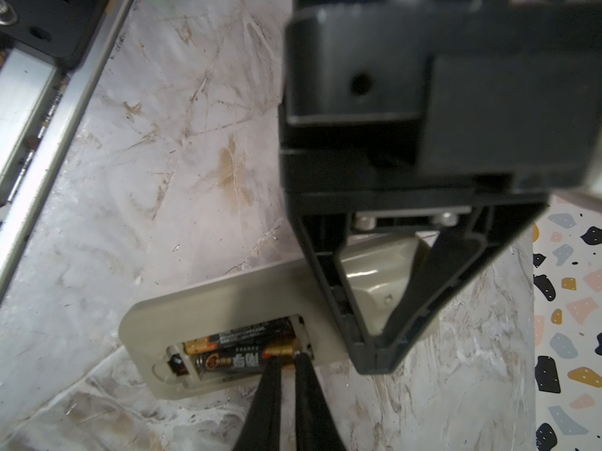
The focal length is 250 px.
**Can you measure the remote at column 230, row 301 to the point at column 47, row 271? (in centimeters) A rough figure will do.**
13

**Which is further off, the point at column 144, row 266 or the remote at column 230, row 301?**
point at column 144, row 266

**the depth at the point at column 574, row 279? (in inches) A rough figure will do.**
20

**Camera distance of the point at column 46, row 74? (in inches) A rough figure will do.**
6

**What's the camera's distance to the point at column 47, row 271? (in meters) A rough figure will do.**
0.15

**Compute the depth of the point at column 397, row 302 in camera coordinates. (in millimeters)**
98

